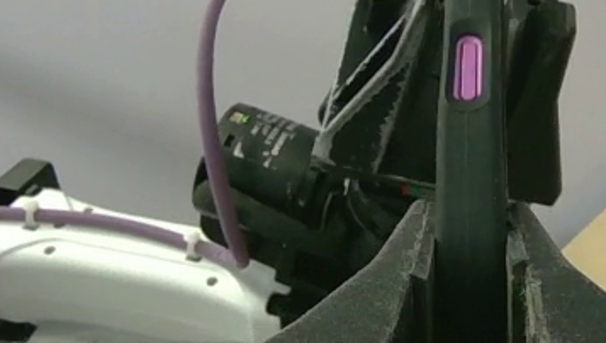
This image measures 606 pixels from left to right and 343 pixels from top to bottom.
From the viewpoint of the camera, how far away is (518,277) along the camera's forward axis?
0.324ft

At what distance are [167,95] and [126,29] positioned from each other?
0.218 ft

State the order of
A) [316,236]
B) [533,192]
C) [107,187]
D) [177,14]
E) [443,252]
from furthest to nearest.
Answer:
[107,187], [177,14], [316,236], [533,192], [443,252]

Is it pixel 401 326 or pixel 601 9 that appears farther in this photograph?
pixel 601 9

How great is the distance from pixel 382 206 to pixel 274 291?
0.355 ft

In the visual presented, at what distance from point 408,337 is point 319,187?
25.0 cm

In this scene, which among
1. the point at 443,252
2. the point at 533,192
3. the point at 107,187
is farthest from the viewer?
the point at 107,187

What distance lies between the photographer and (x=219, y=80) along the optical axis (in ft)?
2.292

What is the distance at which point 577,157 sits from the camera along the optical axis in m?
0.672

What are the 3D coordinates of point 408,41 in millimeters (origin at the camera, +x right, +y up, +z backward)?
(30, 37, -209)

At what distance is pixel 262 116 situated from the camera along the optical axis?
35.5 centimetres

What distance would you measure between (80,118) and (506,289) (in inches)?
26.29

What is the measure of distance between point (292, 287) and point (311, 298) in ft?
0.034

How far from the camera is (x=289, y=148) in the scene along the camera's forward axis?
1.119ft

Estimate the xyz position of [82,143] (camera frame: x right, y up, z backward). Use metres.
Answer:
(-0.195, 0.027, -0.739)

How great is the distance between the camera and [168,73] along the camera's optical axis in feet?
2.306

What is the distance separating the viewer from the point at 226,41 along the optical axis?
2.249 feet

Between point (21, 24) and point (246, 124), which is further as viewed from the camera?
point (21, 24)

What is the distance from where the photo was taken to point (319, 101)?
2.262 feet

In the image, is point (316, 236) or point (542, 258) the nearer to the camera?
point (542, 258)

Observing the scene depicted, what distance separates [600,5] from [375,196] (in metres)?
0.435

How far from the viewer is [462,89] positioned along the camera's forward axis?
0.127 metres

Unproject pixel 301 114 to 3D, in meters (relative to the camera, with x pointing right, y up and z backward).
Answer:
(0.001, 0.053, -0.697)
